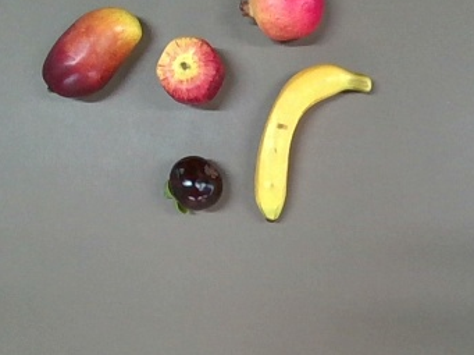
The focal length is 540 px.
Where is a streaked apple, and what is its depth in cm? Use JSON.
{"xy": [191, 71], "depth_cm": 55.8}
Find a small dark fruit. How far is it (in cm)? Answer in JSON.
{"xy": [195, 184], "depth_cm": 58.7}
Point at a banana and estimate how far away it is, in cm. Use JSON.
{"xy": [277, 135], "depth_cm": 58.8}
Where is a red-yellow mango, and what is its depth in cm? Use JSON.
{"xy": [92, 50], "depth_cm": 56.8}
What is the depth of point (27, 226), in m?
0.65
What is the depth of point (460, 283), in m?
0.64
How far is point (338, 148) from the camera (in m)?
0.62
